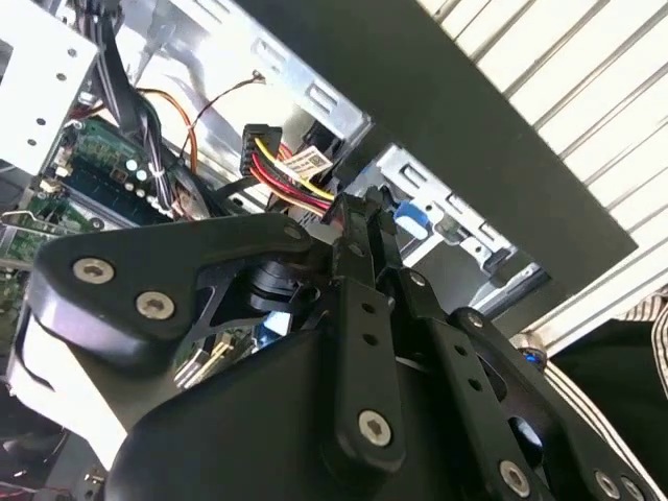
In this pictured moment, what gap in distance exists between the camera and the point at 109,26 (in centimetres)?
16.3

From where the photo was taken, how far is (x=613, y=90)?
0.320m

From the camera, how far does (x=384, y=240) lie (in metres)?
0.141

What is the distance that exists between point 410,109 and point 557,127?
0.834ft

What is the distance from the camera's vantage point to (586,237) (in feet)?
0.587

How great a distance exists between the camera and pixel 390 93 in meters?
0.141

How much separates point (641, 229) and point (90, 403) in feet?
1.552

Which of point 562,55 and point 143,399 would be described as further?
point 562,55

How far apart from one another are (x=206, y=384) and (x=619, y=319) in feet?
2.836

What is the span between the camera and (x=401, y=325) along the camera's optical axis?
112 mm

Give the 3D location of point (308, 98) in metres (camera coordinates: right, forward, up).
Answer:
(-0.008, 0.144, 0.052)

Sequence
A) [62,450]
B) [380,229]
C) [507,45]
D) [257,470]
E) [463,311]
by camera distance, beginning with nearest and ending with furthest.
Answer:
[257,470], [463,311], [380,229], [507,45], [62,450]

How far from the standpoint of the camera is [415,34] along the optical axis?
0.131 metres

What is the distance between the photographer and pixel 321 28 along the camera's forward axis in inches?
5.10

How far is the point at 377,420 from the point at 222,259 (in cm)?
4.7

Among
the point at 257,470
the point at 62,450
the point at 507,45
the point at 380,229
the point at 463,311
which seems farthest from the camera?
the point at 62,450

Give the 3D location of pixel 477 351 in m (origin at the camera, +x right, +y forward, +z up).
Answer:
(0.039, 0.111, -0.028)

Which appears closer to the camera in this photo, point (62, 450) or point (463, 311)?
point (463, 311)

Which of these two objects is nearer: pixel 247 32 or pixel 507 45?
pixel 247 32

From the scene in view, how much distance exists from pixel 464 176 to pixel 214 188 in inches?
9.50

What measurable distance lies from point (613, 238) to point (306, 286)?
0.486ft

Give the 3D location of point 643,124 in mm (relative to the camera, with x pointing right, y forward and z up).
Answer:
(256, 336, 102)

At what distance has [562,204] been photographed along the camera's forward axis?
16.9cm
